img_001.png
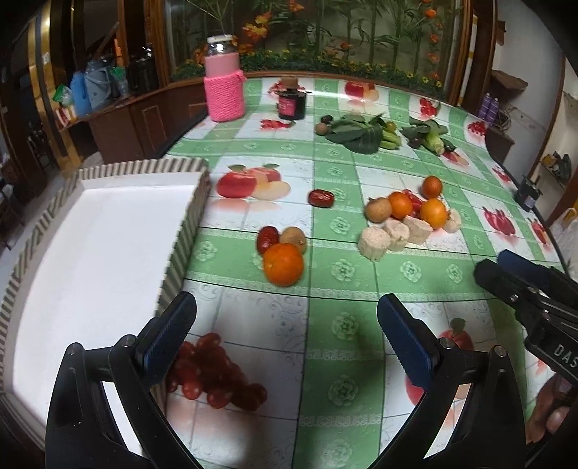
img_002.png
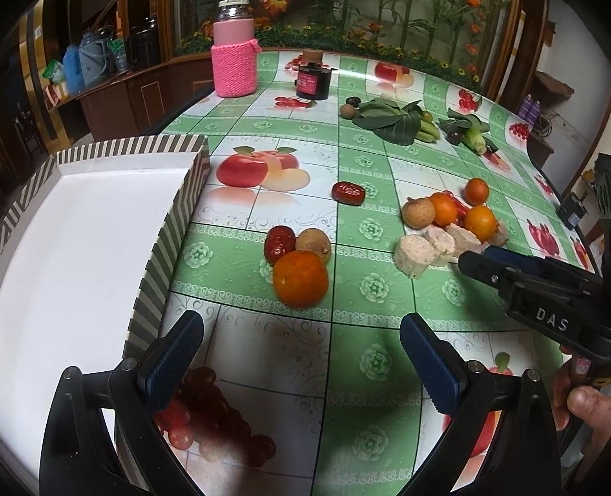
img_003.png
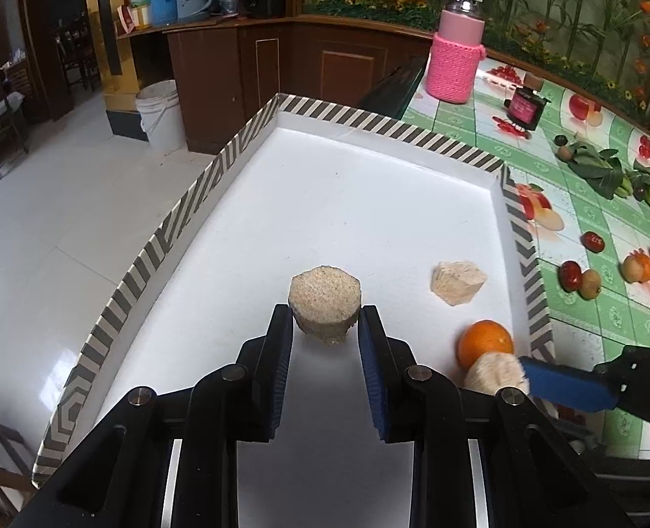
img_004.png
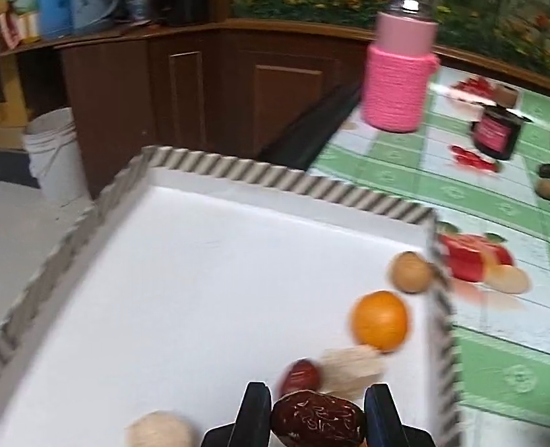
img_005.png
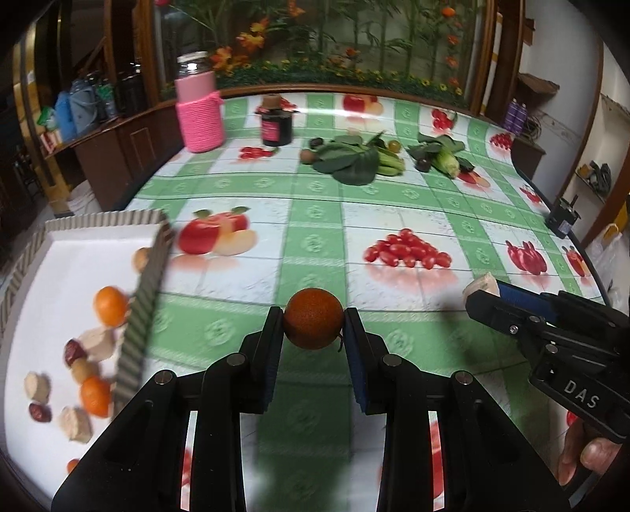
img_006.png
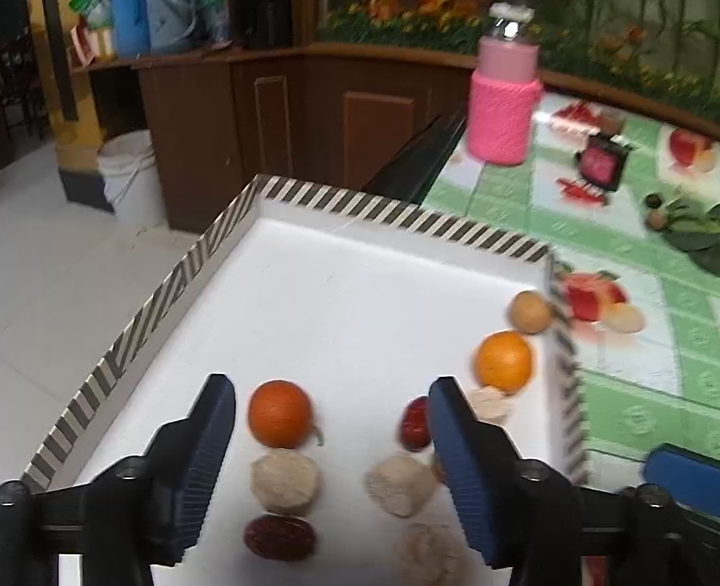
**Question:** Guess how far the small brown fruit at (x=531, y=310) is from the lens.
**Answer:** Roughly 25.8 cm

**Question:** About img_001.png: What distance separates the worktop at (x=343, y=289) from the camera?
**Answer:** Roughly 17.4 cm

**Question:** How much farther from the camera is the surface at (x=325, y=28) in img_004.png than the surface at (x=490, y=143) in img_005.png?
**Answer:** 73.3 cm

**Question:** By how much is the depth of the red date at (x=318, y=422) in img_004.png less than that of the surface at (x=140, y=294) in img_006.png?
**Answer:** 128.9 cm

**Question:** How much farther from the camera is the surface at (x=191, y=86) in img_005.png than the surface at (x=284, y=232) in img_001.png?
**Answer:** 9.8 cm

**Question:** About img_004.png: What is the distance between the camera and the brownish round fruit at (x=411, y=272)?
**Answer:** Roughly 24.8 cm

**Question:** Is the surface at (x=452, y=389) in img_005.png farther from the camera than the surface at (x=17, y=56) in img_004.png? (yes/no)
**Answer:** No

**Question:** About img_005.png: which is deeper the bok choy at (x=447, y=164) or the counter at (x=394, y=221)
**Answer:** The bok choy

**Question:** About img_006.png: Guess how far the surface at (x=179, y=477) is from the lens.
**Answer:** Roughly 7.5 cm

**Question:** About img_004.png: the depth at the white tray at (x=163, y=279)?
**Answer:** Roughly 24.8 cm

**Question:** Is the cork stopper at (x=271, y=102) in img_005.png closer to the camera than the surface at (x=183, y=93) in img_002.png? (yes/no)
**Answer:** Yes

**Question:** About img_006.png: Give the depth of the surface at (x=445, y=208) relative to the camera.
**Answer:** Roughly 39.4 cm

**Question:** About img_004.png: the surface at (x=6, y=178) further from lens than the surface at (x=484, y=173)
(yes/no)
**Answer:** Yes

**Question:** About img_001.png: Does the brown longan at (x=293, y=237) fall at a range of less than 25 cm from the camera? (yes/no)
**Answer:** Yes

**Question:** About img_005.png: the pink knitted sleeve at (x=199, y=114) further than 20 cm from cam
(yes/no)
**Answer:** Yes

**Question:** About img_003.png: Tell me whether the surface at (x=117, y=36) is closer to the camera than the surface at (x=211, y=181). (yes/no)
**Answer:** No

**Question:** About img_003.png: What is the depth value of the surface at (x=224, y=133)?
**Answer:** Roughly 142.4 cm

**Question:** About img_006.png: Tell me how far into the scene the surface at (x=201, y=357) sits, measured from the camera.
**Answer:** Roughly 22.6 cm

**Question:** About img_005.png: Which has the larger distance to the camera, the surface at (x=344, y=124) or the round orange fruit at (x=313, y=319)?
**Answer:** The surface at (x=344, y=124)

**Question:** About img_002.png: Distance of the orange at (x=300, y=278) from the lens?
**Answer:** Roughly 12.6 cm

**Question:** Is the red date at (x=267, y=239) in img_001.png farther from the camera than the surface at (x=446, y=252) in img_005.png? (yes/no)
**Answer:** No

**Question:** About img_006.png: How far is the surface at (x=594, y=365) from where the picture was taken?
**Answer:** Roughly 25.5 cm

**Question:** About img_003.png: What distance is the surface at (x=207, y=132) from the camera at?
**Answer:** Roughly 144.4 cm

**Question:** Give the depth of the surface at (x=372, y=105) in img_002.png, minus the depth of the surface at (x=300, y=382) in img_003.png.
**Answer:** 14.6 cm

